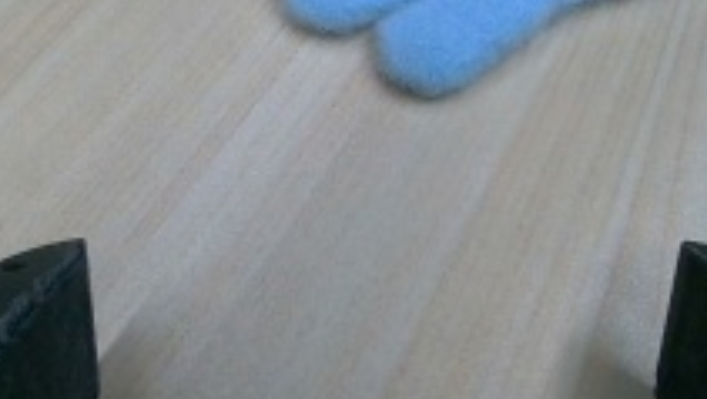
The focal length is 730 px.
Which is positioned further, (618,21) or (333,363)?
(618,21)

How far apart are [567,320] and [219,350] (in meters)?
0.052

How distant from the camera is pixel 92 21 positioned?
13.6 centimetres

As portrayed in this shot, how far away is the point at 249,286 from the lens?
0.111 metres

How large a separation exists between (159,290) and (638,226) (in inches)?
3.02

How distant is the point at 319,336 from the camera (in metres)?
0.107

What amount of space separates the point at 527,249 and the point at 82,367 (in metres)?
0.069

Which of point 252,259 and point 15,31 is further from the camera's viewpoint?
point 15,31

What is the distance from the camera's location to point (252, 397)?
0.102m

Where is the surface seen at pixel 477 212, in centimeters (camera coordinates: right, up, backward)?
(2.0, -0.2, -11.9)

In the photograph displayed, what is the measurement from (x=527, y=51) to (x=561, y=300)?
0.049 metres

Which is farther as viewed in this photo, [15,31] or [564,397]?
[15,31]

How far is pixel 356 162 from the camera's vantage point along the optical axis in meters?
0.123

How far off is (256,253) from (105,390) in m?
0.030

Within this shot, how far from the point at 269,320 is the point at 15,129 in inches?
2.24

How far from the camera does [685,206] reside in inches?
4.80

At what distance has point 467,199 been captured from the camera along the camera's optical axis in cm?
12.1

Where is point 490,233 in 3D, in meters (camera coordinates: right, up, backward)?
(0.022, -0.006, -0.118)

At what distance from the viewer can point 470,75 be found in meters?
0.131

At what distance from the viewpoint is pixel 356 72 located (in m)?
0.133

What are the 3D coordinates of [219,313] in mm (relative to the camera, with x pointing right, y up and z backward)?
(-20, -17, -108)
